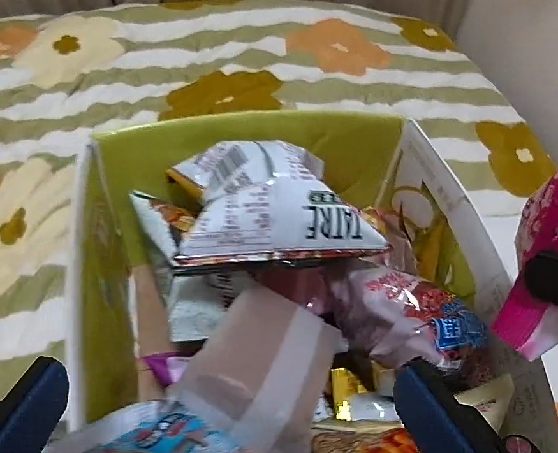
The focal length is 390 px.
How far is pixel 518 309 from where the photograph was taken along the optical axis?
0.14 metres

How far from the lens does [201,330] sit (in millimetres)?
206

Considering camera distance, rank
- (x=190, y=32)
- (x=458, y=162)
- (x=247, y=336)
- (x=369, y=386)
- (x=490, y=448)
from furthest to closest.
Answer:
(x=190, y=32) > (x=458, y=162) > (x=369, y=386) > (x=247, y=336) > (x=490, y=448)

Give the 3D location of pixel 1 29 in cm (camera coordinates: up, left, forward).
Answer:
(55.7, 72.1, 76.6)

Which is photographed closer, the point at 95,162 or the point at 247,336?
the point at 247,336

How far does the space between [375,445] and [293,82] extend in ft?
2.55

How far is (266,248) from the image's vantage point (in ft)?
0.60

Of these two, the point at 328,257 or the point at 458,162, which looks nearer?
the point at 328,257

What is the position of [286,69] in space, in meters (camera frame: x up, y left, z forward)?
(0.352, -0.023, 0.836)

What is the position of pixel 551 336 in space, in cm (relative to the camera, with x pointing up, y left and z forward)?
(-4.0, -11.0, 12.4)

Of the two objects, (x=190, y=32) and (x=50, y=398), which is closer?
(x=50, y=398)

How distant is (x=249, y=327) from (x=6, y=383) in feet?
1.27

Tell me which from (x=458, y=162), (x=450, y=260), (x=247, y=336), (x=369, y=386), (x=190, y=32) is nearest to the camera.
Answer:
(x=247, y=336)

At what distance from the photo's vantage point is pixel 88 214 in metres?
0.20

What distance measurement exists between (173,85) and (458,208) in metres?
0.67

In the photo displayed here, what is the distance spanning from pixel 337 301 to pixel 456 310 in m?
0.07

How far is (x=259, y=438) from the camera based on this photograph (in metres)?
0.16

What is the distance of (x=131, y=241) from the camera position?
28.4 cm

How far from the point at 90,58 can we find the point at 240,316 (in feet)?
2.67

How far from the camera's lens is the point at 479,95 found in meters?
0.93

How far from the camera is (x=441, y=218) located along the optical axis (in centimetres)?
27.6

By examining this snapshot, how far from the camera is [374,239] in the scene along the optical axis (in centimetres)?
19.9

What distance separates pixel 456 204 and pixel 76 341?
9.97 inches
